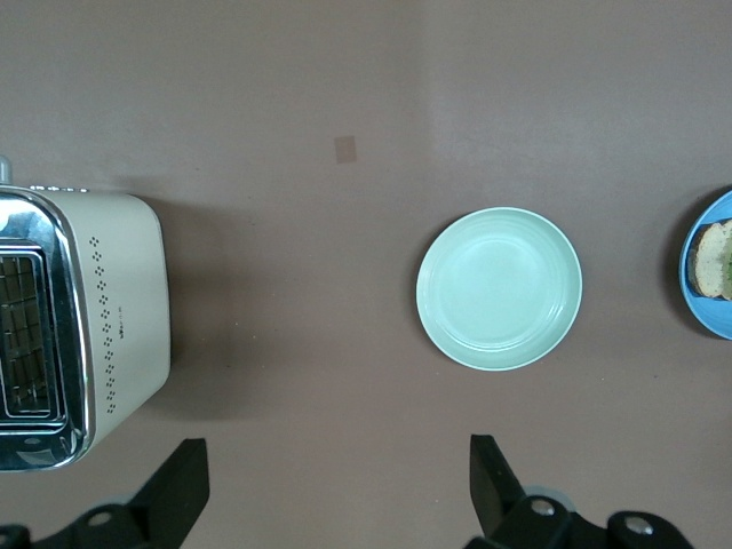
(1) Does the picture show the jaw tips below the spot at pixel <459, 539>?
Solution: No.
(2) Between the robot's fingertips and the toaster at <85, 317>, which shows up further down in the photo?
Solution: The robot's fingertips.
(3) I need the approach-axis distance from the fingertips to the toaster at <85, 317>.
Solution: Around 21.1 cm.
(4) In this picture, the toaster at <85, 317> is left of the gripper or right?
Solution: Left.
